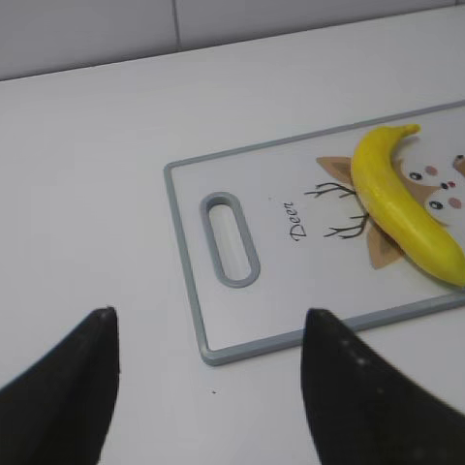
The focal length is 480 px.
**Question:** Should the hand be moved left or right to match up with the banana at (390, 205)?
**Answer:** right

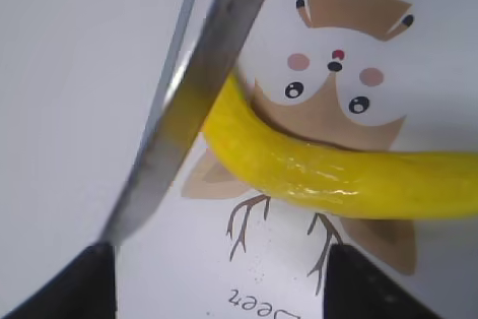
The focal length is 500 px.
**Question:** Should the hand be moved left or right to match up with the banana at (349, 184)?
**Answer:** right

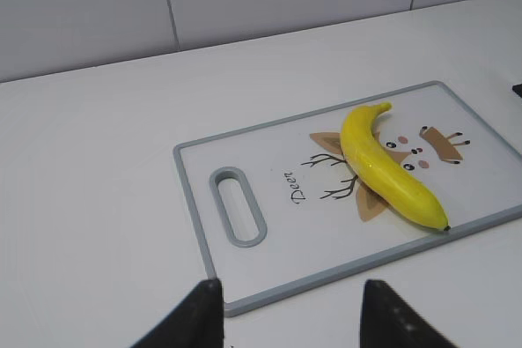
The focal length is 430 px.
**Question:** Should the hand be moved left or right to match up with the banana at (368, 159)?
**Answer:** right

